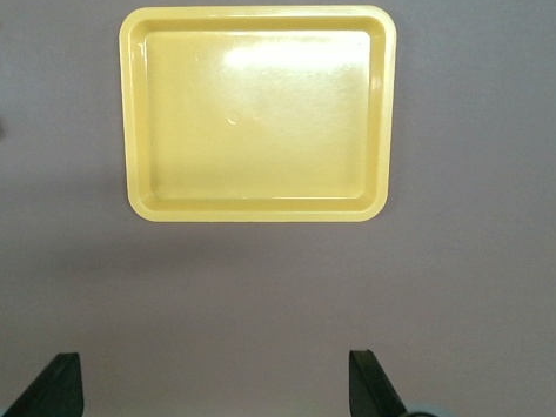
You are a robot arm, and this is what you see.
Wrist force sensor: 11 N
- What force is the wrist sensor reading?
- The wrist sensor is reading 11 N.
- Would you say pixel (506, 361) or pixel (476, 58) is farther from the camera?
- Pixel (506, 361).
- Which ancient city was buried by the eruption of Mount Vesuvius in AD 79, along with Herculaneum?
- Pompeii
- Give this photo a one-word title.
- Tray
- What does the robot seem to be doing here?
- Approaching an empty tray
- How far does the camera sit from the yellow tray @ (255, 109)?
- 581 mm.
- The yellow tray @ (255, 109) is how far from pixel (476, 58)?
- 283 mm.
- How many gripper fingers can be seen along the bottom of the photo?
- Two gripper fingers can be seen.
